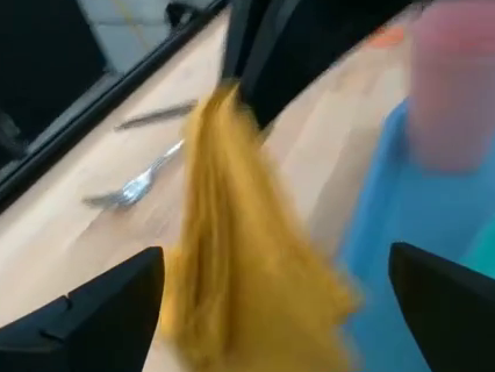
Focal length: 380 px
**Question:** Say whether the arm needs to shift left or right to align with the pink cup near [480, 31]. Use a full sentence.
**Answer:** The lateral correction needed for the pink cup near [480, 31] is to the right.

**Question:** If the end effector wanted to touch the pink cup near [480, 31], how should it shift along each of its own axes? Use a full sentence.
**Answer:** The hand-frame displacement from the fingertips to the pink cup near [480, 31] is 0.160 m to the right, 0.071 m up and 0.190 m forward.

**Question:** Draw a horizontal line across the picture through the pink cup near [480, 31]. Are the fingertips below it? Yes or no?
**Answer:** Yes.

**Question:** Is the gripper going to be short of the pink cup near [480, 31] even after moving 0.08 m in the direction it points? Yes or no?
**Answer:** yes

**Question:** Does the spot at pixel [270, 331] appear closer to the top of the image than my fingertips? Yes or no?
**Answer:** No.

